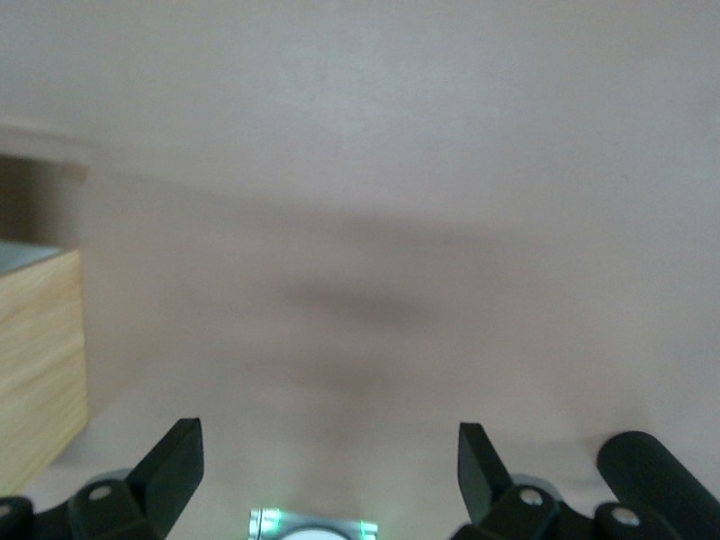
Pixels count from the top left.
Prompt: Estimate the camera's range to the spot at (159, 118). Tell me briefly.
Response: 493 millimetres.

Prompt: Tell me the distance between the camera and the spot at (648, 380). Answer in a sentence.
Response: The spot at (648, 380) sits about 586 millimetres away.

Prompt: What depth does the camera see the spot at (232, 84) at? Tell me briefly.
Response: About 483 millimetres from the camera.

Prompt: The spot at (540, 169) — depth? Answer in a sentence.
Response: It's roughly 508 millimetres from the lens.

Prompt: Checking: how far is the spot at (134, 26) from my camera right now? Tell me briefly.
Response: About 467 millimetres from the camera.

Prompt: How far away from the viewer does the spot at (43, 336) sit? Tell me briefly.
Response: About 490 millimetres.

